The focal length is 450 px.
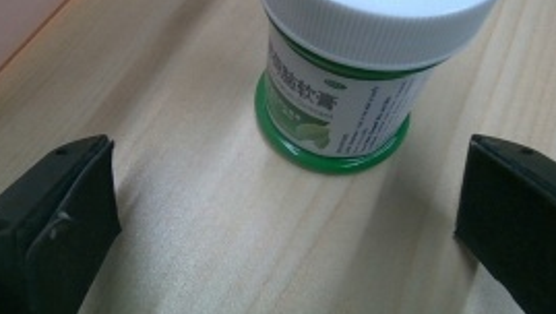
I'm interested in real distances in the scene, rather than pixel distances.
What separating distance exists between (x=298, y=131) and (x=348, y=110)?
0.018 meters

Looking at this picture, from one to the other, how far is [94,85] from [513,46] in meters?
0.123

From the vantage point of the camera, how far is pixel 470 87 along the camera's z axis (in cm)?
12.9

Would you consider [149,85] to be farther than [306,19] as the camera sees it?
Yes

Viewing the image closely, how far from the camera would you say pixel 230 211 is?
107mm

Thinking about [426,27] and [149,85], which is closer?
[426,27]

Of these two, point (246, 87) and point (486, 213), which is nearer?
point (486, 213)

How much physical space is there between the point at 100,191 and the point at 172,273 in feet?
0.096

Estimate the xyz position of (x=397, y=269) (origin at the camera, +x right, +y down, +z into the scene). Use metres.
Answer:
(0.027, 0.025, 0.105)

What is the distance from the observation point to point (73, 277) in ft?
0.231

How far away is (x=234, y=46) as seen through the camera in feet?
0.419

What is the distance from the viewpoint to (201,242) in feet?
0.338

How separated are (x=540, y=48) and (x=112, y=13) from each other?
0.421 feet

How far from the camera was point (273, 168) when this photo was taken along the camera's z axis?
0.371ft

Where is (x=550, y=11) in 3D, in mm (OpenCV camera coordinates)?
(86, -46, 145)

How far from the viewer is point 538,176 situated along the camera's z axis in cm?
7.5

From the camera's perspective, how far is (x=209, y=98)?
12.0cm

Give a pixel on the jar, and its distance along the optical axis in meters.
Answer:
(368,17), 0.063 meters
